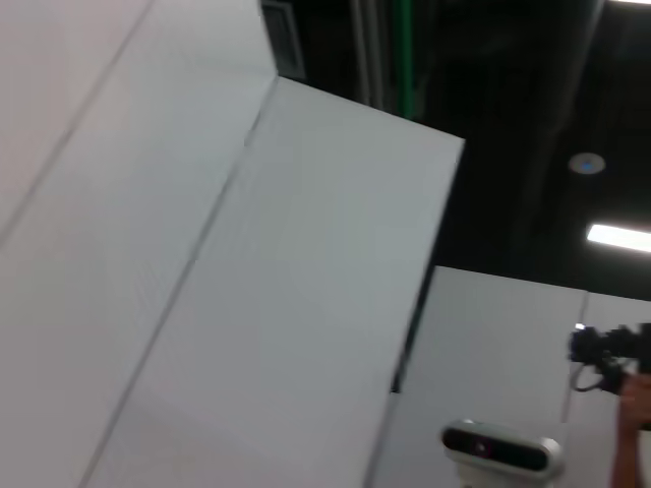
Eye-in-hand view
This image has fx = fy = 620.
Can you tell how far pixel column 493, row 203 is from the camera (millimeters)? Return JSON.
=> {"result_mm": 3257}
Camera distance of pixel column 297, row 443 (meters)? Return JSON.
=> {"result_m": 0.947}
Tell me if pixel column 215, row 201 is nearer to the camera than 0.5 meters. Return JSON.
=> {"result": false}
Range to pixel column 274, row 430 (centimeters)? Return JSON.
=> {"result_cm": 95.1}
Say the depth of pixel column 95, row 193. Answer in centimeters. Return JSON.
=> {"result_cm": 72.2}
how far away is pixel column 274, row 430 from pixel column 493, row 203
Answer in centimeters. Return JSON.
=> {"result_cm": 255.9}
